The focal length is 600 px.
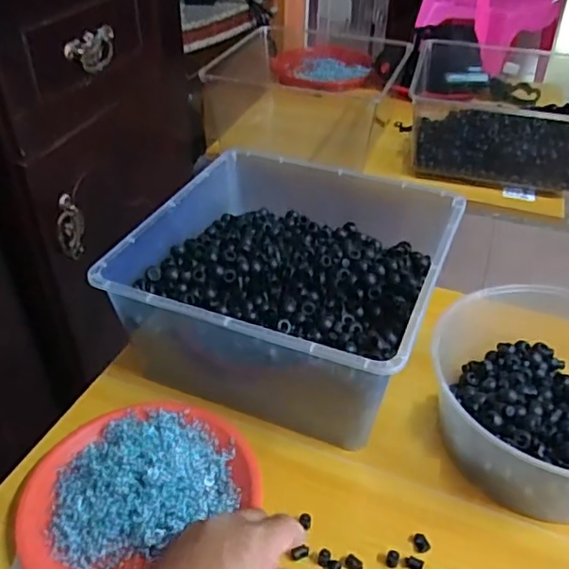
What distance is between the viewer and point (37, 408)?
904 millimetres

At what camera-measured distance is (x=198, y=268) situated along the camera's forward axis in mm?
626

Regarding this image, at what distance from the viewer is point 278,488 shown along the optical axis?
1.716ft

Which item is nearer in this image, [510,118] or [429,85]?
[510,118]

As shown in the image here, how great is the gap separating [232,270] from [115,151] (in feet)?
0.900

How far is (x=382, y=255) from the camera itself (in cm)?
67.4

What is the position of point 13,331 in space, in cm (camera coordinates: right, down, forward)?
(-37.0, 6.4, 82.3)

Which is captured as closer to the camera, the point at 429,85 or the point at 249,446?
the point at 249,446

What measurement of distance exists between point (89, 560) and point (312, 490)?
0.625 ft

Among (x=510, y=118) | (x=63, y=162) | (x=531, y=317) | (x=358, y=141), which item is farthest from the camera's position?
(x=358, y=141)

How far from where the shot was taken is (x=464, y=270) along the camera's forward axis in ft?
5.172

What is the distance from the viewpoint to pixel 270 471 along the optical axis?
0.534 meters

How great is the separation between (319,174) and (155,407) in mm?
330

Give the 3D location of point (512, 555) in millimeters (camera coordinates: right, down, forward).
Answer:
(187, 222, 495)

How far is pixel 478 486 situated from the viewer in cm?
54.0

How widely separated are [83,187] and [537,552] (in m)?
0.623

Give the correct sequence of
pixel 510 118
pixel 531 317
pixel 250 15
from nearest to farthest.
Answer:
pixel 531 317 → pixel 510 118 → pixel 250 15

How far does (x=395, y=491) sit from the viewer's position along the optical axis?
0.541 meters

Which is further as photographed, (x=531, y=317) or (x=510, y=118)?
(x=510, y=118)

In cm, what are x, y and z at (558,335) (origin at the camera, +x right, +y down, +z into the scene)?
(28.5, 5.4, 62.9)

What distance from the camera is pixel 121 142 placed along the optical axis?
794mm

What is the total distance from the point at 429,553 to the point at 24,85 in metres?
0.587

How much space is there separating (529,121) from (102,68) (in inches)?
25.45
